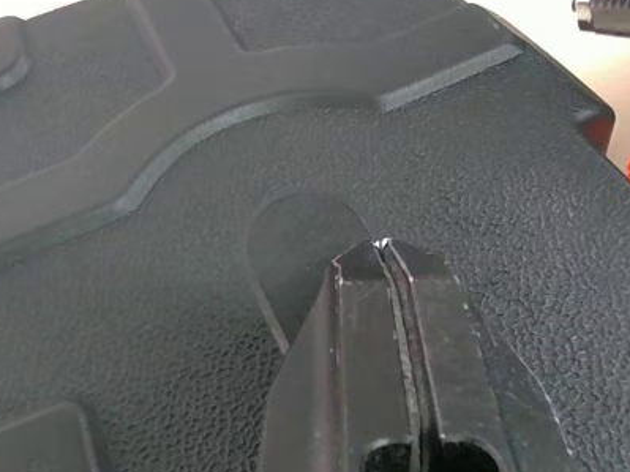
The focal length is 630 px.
(1) Please tell me the depth of the surface at (529,185) as seen from the camera.
A) 6 cm B) 12 cm C) 3 cm
Solution: B)
(2) Please tell me the depth of the surface at (518,430) as seen from the camera.
A) 6 cm B) 23 cm C) 12 cm
Solution: A)
(3) Please tell me the depth of the surface at (114,63) as seen from the camera.
A) 10 cm B) 17 cm
Solution: B)
(4) Please tell me the depth of the surface at (217,453) as seen from the camera.
A) 18 cm B) 10 cm
Solution: B)
(5) Please tell me the depth of the surface at (474,114) as seen from the camera.
A) 53 cm B) 7 cm C) 27 cm D) 13 cm
Solution: D)
